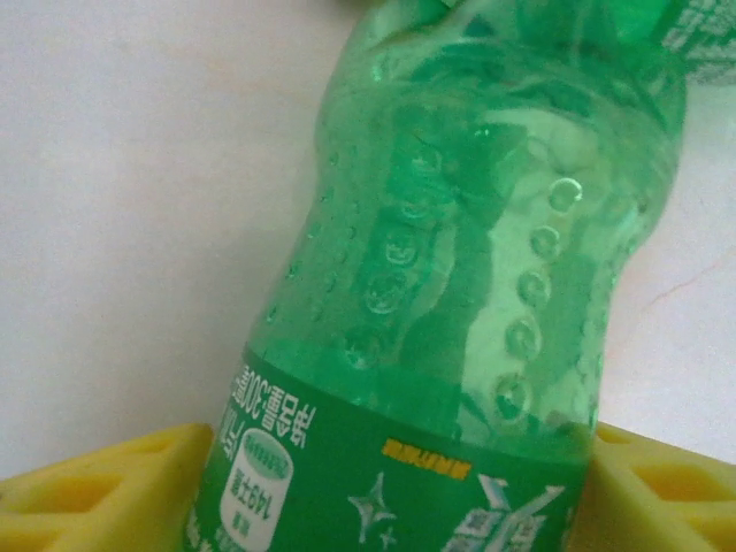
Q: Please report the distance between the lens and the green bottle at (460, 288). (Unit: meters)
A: 0.064
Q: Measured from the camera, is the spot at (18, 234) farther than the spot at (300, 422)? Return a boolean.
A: True
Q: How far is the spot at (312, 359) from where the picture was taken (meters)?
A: 0.063
